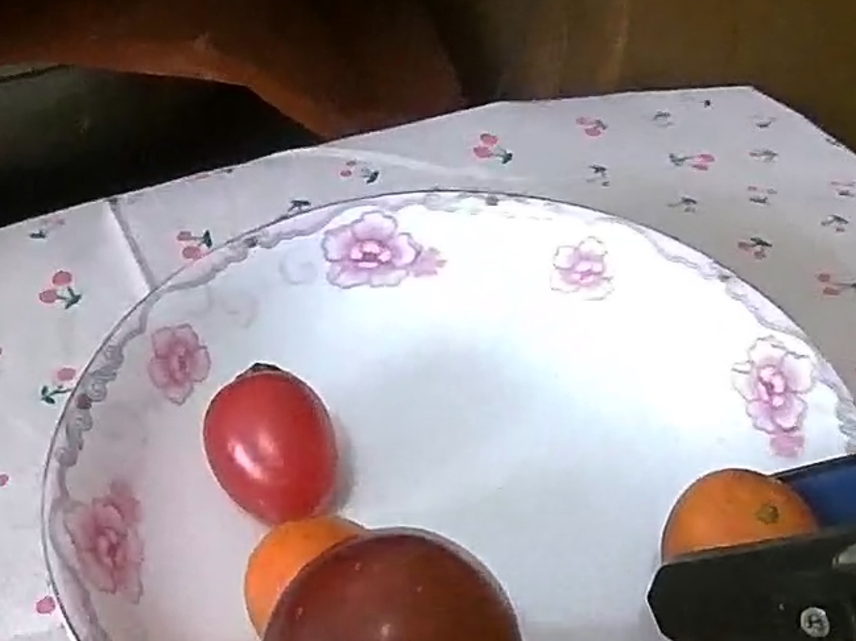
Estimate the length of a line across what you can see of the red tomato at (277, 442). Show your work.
True size ≈ 2.9 cm
Opposite edges: (207, 460), (331, 429)
Size in pixels = sqrt((331 - 207)^2 + (460 - 429)^2) = 128 px
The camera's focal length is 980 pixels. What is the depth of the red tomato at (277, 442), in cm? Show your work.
Distance from the camera = focal length * true size / size in pixels = 980 * 2.9 / 128 = 22.2 cm
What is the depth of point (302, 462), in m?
0.215
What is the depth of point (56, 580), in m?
0.184
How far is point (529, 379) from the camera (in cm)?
25.9
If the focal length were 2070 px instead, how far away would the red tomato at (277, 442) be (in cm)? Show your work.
Distance from the camera = focal length * true size / size in pixels = 2070 * 2.9 / 128 = 46.9 cm
